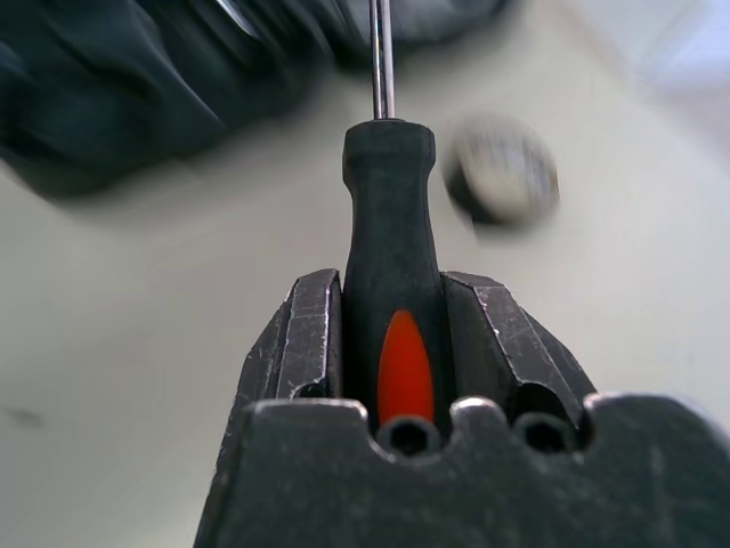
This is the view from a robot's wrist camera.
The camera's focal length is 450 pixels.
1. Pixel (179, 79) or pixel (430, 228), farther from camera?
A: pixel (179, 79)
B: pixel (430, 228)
A
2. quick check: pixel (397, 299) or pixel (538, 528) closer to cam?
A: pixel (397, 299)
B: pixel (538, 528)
B
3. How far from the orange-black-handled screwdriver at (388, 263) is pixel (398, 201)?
0.6 inches
